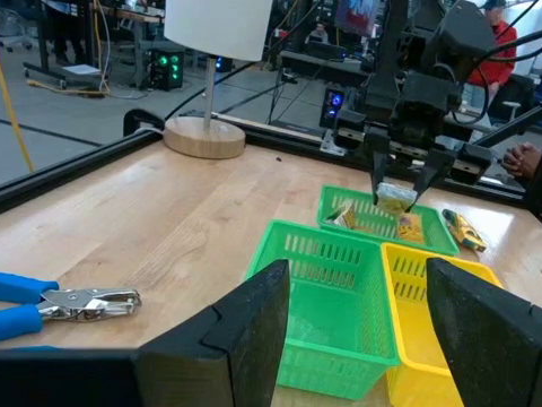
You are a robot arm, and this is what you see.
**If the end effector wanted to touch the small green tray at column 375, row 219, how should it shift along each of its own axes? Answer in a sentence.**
The TCP reaches the small green tray at column 375, row 219 after a tool-frame translation of 5.8 cm right, 12.0 cm down and 34.4 cm forward.

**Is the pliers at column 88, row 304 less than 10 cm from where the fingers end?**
Nope

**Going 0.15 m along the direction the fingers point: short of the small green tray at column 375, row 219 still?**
Yep

